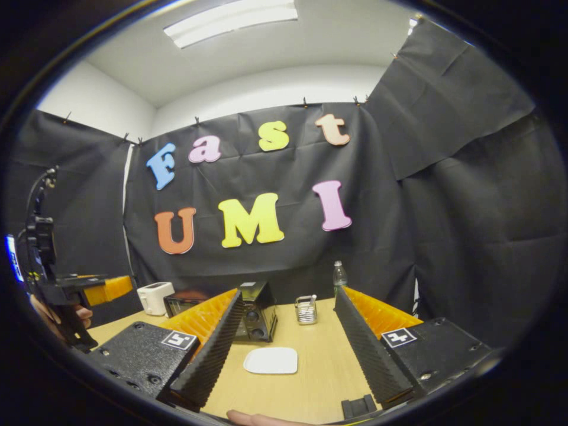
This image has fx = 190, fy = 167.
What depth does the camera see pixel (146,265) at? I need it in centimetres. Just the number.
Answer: 97.8
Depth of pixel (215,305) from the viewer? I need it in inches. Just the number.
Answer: 4.5
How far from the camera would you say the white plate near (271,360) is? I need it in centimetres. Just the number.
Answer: 33.0
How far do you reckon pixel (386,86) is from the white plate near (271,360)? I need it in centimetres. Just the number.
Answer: 164.3
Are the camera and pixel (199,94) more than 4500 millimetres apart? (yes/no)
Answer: no
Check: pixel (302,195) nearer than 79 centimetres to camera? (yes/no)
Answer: no
